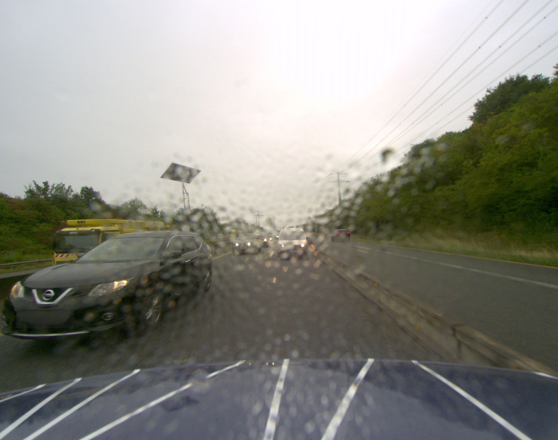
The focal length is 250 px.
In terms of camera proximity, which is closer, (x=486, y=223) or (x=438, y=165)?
(x=486, y=223)

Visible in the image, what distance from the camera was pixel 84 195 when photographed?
45923mm

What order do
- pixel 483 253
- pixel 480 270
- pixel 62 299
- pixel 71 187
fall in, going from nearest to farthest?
pixel 62 299 → pixel 480 270 → pixel 483 253 → pixel 71 187

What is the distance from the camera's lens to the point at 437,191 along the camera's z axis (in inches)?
877

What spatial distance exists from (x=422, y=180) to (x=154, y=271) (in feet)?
92.8

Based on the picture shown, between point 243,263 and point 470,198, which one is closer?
point 243,263

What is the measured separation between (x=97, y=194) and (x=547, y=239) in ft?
192

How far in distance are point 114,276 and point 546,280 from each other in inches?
416

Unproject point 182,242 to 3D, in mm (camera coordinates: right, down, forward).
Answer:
(-2307, 548, 6038)

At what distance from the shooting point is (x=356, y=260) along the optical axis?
12.8 metres

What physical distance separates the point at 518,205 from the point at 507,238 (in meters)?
1.88

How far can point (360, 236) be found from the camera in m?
38.0

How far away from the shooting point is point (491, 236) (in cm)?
1443

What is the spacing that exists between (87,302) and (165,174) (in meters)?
15.8

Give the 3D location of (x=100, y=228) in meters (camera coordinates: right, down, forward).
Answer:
(-9.93, 0.55, 14.24)

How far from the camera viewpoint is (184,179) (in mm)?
18914

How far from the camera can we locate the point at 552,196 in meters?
11.2

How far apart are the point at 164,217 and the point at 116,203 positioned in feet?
52.4

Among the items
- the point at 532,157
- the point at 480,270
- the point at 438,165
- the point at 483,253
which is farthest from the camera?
the point at 438,165

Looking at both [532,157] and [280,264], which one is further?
[532,157]

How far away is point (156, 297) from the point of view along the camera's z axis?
4361 mm

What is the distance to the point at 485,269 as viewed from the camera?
886 cm

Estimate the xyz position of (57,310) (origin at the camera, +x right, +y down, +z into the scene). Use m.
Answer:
(-2.78, 1.16, 3.18)
